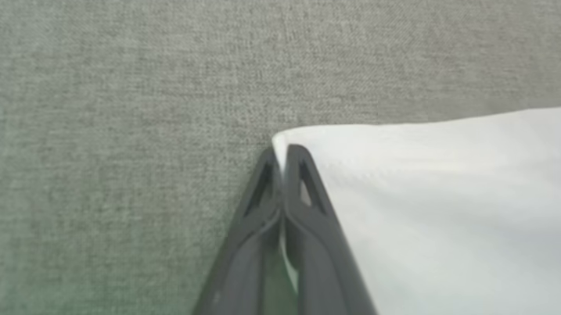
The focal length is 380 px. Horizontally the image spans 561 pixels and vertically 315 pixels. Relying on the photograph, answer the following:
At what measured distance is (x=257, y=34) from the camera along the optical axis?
0.119 m

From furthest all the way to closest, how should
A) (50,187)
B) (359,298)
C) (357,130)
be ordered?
(357,130) → (50,187) → (359,298)

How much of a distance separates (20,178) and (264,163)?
59 millimetres

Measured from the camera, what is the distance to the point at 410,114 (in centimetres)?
12.0

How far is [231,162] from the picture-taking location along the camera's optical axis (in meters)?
0.102

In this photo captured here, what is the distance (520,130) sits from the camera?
12.8 centimetres

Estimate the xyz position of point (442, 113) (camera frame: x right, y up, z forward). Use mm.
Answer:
(53, 14, 123)

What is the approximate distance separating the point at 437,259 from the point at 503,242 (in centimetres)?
2.2

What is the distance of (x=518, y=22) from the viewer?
5.97 inches

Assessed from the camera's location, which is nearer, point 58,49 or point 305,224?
point 305,224

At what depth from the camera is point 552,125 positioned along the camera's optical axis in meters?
0.131

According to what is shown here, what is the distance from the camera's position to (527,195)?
0.114 m

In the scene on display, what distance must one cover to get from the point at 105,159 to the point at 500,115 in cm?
12.5

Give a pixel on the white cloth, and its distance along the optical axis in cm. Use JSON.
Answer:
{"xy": [481, 241], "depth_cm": 10.6}

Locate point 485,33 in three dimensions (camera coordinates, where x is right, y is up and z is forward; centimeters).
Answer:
(7.9, 4.8, 14.4)

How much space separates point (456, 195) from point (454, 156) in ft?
0.045

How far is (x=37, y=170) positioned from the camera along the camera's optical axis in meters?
0.091

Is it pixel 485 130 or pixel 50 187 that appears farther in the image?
pixel 485 130
